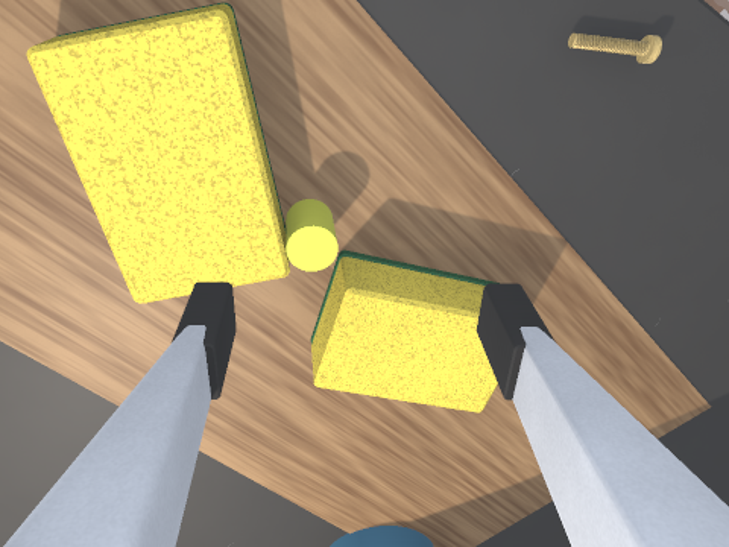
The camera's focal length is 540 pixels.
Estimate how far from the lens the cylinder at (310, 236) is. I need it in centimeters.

About 24.2 centimeters.

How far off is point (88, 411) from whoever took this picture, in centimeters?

About 31.7 centimeters.

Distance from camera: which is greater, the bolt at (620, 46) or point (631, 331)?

Point (631, 331).

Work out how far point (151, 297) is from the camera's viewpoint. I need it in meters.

About 0.246 meters.

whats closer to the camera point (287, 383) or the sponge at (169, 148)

The sponge at (169, 148).

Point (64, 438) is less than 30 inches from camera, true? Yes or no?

Yes.

